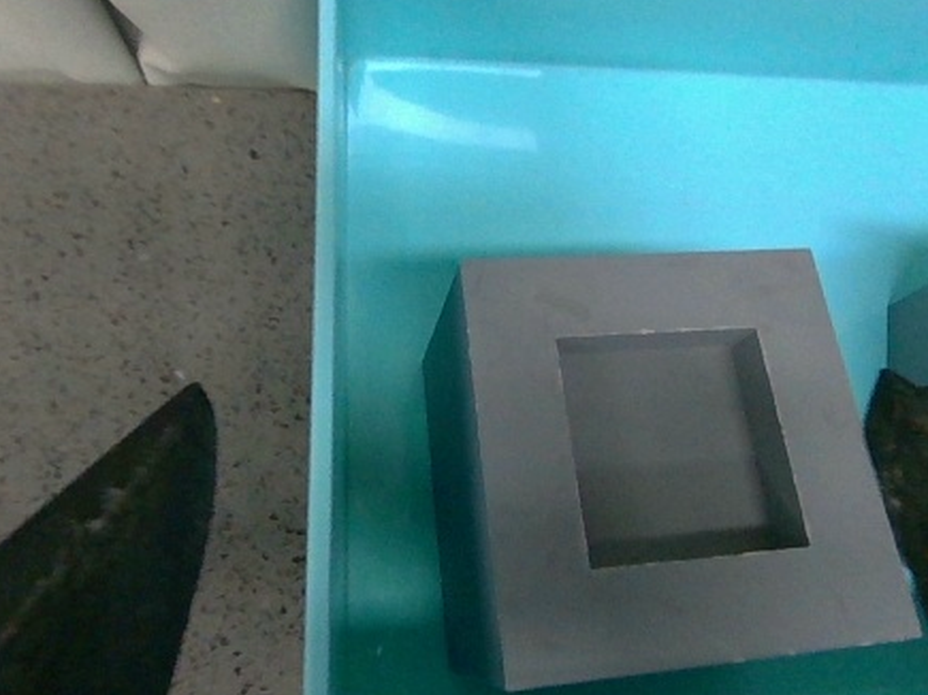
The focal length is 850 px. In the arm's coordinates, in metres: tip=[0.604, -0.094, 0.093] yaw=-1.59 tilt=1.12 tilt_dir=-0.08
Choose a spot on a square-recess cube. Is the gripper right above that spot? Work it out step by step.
Square-recess cube: at (664, 465)
Where the gripper would land: (403, 636)
Gap right in the image ~ 0.050 m
Gap up in the image ~ 0.025 m
Image right, in the arm's axes = (cos(yaw), sin(yaw)) = (cos(-1.59), sin(-1.59)) = (-0.019, -1.000)
Image up, in the arm's axes = (-sin(yaw), cos(yaw)) = (1.000, -0.019)
Move = gap right * image right + gap up * image up = 0.050 * (-0.019, -1.000) + 0.025 * (1.000, -0.019) = (0.024, -0.050) m
New position = tip + move = (0.604, -0.094) + (0.024, -0.050) = (0.628, -0.144) m
Length of the move = sqrt(0.024**2 + (-0.050)**2) = 0.055 m
Lined up (within 0.02 m)? 0.055 >= 0.02, so no
